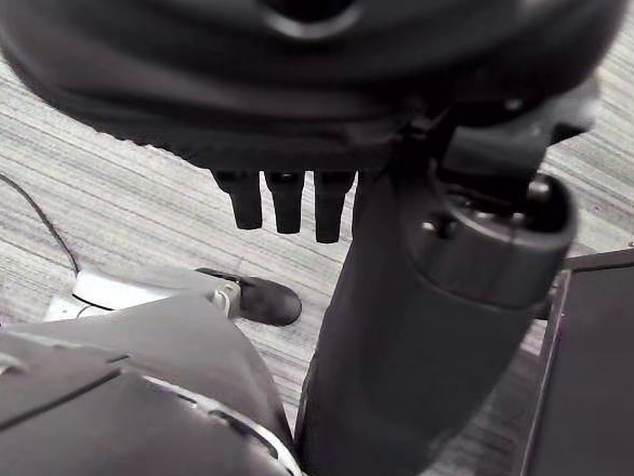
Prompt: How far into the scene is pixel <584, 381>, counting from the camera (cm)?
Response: Approx. 31.9 centimeters

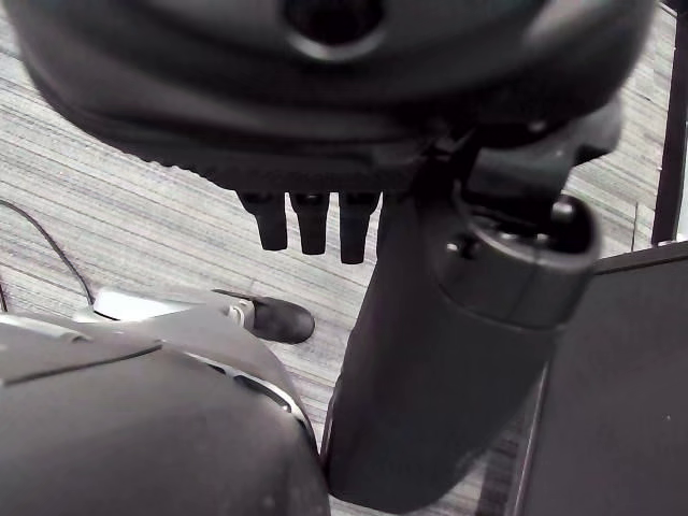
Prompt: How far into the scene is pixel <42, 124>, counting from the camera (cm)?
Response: Approx. 54.1 centimeters

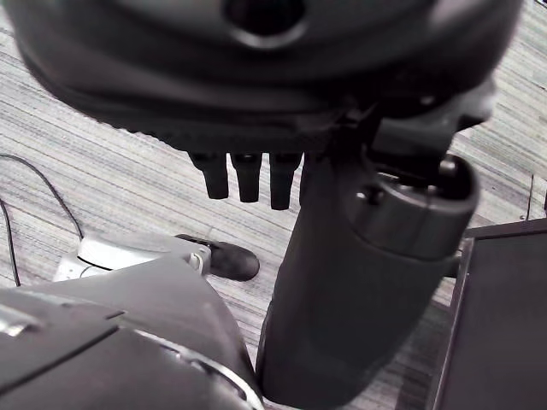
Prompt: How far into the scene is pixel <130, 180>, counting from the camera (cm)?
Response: Approx. 55.2 centimeters

